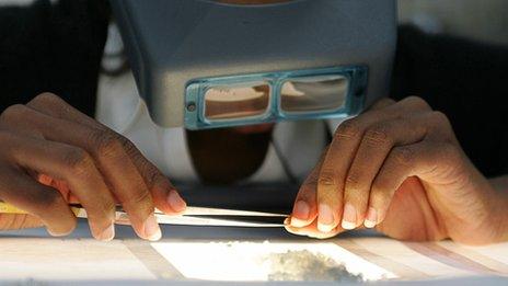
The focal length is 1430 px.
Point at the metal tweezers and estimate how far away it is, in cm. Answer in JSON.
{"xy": [208, 218], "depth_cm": 75.8}
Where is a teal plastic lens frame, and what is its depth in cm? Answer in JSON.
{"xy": [274, 101], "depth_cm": 75.3}
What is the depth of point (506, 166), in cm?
95.5
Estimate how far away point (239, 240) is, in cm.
76.3
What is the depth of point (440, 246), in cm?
80.0
